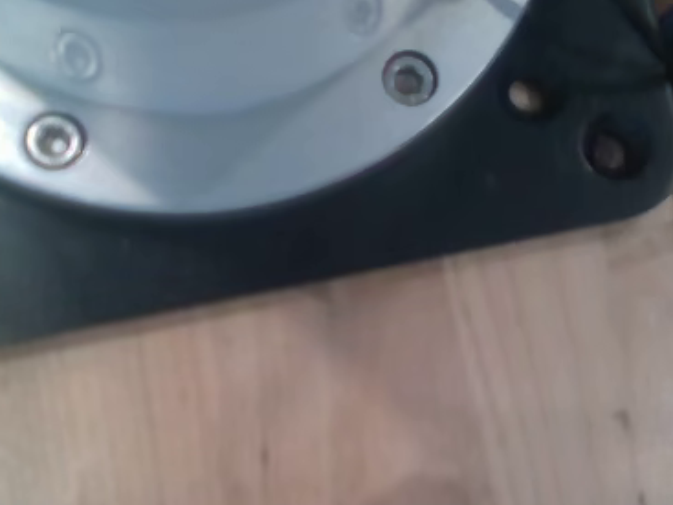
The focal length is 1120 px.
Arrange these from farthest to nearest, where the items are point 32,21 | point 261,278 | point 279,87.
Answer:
point 261,278 → point 279,87 → point 32,21

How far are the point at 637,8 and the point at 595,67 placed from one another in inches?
0.46

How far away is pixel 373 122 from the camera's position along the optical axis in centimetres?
16.1

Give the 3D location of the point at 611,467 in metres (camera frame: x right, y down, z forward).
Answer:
(0.046, 0.036, 0.183)

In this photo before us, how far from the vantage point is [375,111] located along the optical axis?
157 millimetres

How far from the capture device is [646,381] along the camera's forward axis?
0.608 ft

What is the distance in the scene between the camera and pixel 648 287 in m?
0.19

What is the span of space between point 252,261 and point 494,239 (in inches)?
1.68

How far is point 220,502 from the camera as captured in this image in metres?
0.18

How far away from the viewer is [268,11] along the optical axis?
0.345 ft

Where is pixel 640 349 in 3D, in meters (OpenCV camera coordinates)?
(0.051, 0.016, 0.186)

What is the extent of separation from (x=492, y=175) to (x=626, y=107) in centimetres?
2.6

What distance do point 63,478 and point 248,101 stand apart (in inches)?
3.08

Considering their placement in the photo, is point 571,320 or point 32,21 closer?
point 32,21

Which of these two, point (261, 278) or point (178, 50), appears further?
point (261, 278)

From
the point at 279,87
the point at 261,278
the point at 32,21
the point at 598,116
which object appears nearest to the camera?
the point at 32,21

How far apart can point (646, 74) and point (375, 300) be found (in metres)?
0.06

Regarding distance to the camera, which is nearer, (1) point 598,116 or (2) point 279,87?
(2) point 279,87

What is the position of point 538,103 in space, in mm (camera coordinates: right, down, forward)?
(32, -23, 174)

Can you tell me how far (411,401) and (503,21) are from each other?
63 millimetres

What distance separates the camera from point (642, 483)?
0.18 m

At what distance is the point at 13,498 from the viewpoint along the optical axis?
178 millimetres

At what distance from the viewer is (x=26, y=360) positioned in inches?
7.09
